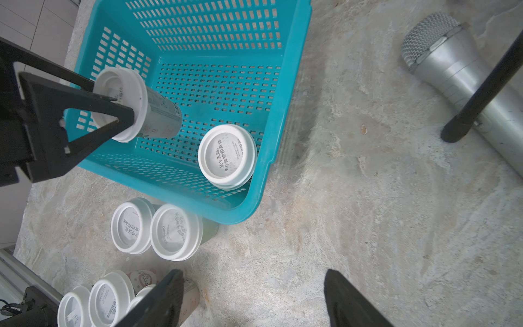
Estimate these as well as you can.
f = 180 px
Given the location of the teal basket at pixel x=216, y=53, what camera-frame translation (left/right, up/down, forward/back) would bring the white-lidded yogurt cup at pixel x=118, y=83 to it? right: 0.081 metres; up: 0.105 metres; forward: 0.125 metres
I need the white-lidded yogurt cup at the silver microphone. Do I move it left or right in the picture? right
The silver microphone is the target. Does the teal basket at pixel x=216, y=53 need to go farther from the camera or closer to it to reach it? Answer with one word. closer
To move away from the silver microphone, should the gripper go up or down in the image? down
